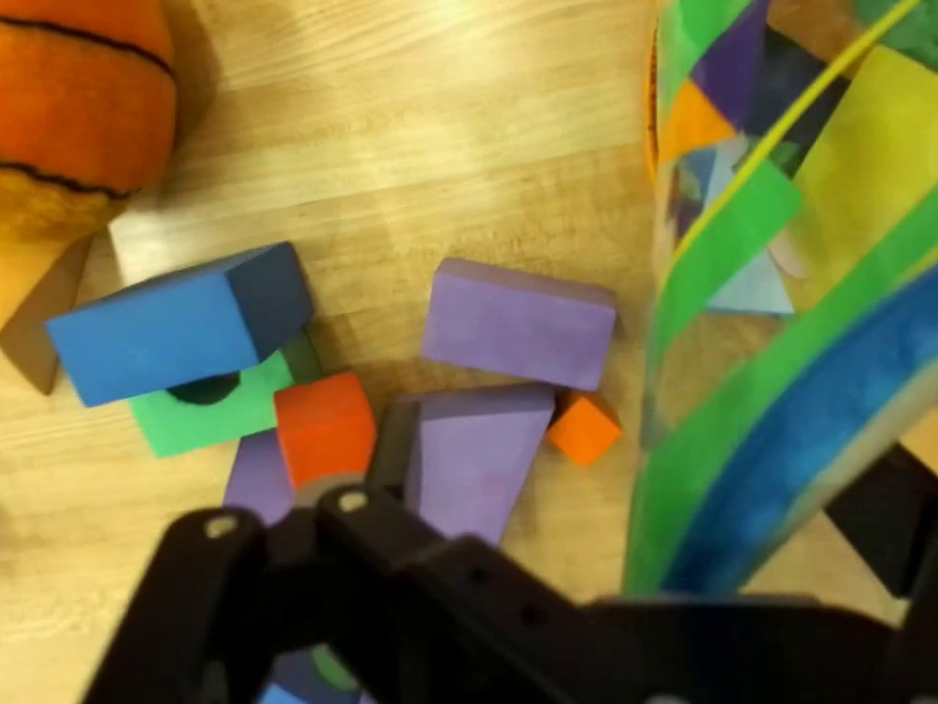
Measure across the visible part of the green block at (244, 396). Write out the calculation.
Physical span: about 8.1 cm
Edges: (143, 435), (320, 369)
Span in pixels = sqrt((320 - 143)^2 + (435 - 369)^2) = 189 px
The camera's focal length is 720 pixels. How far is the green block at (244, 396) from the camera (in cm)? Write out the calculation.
Depth = focal length * physical span / span in pixels = 720 * 8.1 / 189 = 30.9 cm
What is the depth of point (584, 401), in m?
0.308
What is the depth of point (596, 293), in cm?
30.6
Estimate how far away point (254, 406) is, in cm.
30.6
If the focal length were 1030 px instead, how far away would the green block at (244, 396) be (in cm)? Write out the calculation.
Depth = focal length * physical span / span in pixels = 1030 * 8.1 / 189 = 44.1 cm
